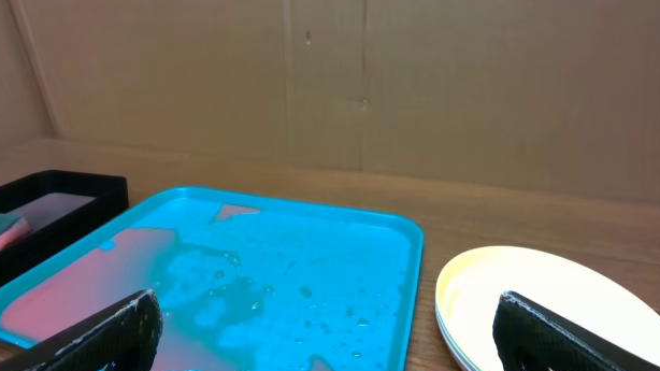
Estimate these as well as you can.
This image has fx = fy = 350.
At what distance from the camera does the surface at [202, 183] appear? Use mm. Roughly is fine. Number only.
623
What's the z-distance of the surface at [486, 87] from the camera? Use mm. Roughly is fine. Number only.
529
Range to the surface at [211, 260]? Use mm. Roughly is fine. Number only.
412
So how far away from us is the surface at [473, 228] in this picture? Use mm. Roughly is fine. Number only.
467
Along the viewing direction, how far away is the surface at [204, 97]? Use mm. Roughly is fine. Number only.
703
